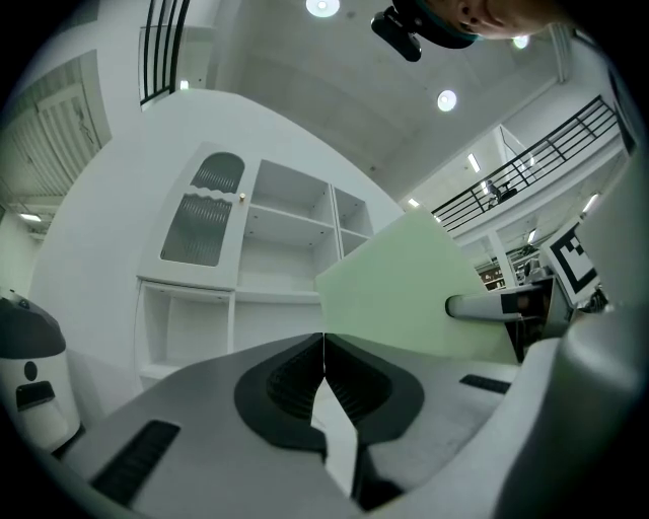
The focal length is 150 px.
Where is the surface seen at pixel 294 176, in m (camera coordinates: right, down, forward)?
(-0.161, -0.446, 0.763)

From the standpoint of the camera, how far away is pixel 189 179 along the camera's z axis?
415 millimetres

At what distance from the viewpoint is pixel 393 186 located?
4.967m

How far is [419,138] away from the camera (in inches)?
149.11

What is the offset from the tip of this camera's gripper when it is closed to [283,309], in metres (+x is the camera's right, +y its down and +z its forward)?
(-0.202, 0.186, 0.583)

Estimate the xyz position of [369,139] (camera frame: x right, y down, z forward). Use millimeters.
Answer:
(1399, -3720, 3943)

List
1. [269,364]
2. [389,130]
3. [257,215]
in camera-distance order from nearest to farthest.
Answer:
[269,364], [257,215], [389,130]

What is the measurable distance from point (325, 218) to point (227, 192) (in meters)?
0.486

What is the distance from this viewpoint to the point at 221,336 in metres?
0.508

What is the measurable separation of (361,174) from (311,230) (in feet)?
4.759

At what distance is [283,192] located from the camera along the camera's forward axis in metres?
0.847

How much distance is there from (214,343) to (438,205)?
6.912 meters

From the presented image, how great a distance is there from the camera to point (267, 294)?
478mm

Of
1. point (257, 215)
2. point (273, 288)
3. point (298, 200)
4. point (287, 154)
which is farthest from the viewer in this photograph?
point (287, 154)

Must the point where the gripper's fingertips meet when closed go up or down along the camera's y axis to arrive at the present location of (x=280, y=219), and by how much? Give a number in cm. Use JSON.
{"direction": "up", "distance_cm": 22.1}

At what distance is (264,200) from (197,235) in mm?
525

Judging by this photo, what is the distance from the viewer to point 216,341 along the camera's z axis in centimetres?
49.1

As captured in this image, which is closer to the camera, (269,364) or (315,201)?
(269,364)

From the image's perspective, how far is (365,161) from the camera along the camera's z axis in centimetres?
462.9

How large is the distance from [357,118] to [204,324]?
5314mm

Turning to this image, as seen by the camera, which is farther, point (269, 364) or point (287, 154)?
point (287, 154)

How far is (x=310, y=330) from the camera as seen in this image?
0.721 meters

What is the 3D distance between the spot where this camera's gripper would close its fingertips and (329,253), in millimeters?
621

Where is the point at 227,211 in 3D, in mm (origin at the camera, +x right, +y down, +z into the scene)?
(-332, -165, 464)

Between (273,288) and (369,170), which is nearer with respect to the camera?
(273,288)

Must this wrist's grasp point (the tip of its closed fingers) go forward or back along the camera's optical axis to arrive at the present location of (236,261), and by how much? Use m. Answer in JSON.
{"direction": "forward", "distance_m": 0.316}

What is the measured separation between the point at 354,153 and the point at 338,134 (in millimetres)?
845
